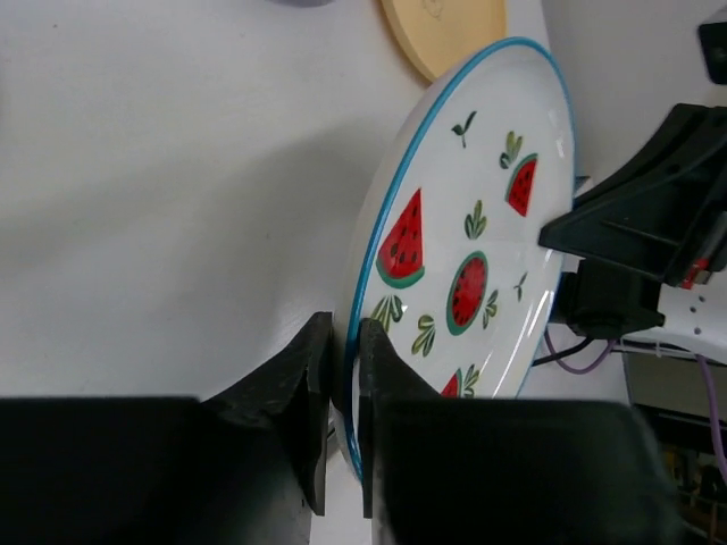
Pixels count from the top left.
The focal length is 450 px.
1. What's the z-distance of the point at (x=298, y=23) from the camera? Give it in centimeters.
Approximately 32.8cm.
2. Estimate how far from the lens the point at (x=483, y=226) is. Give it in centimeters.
Looks like 22.1cm.
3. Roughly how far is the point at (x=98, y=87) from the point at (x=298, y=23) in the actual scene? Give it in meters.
Estimated: 0.156m.
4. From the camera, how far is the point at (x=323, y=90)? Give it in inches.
Close to 13.6in.
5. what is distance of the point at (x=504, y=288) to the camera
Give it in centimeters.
26.0cm.
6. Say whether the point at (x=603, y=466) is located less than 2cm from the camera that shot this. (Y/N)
N
